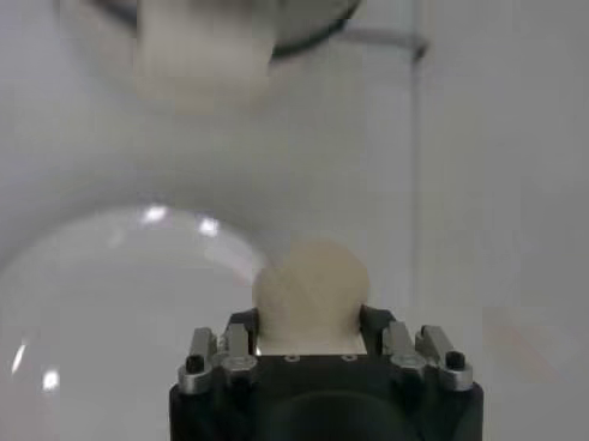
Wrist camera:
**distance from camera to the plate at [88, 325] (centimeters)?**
37.6 cm.

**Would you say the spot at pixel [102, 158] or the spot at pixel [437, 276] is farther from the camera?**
The spot at pixel [437, 276].

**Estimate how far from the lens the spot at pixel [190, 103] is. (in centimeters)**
43.5 cm.

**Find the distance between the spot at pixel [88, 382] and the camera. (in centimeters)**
37.3 cm.

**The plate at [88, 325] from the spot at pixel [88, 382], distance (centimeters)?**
5.5 cm.

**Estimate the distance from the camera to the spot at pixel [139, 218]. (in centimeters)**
38.0 cm.

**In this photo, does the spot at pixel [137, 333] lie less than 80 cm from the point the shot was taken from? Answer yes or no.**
Yes.

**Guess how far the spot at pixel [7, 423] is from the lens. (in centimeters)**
34.5 cm.

